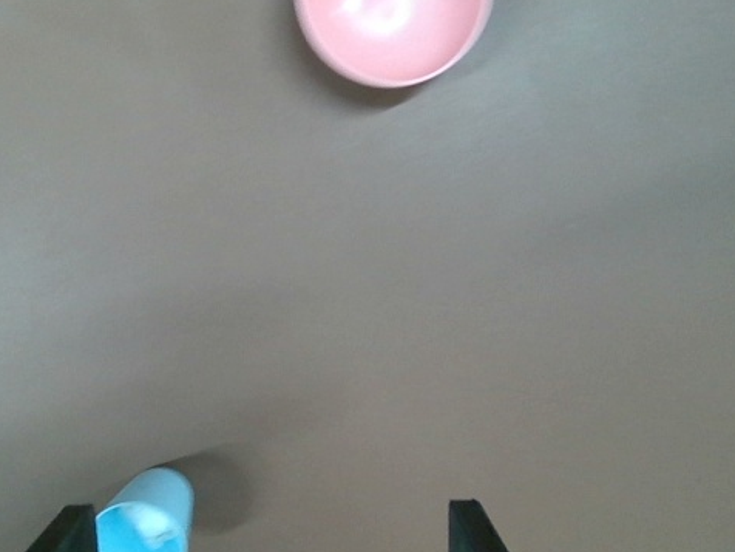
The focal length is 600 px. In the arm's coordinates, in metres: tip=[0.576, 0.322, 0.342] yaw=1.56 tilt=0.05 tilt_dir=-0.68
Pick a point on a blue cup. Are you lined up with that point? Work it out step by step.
Blue cup: pixel (142, 529)
Where the gripper would land: (311, 299)
Offset right in the picture ~ -0.135 m
Offset up in the picture ~ -0.174 m
Picture right, in the arm's axes = (cos(yaw), sin(yaw)) = (cos(1.56), sin(1.56)) = (0.011, 1.000)
Picture up, in the arm's axes = (-sin(yaw), cos(yaw)) = (-1.000, 0.011)
Move = offset right * picture right + offset up * picture up = -0.135 * (0.011, 1.000) + (-0.174) * (-1.000, 0.011) = (0.173, -0.137) m
Target = tip + move = (0.576, 0.322) + (0.173, -0.137) = (0.749, 0.185) m
Length of the move = sqrt(0.173**2 + (-0.137)**2) = 0.221 m
Lined up (within 0.02 m)? 0.221 >= 0.02, so no
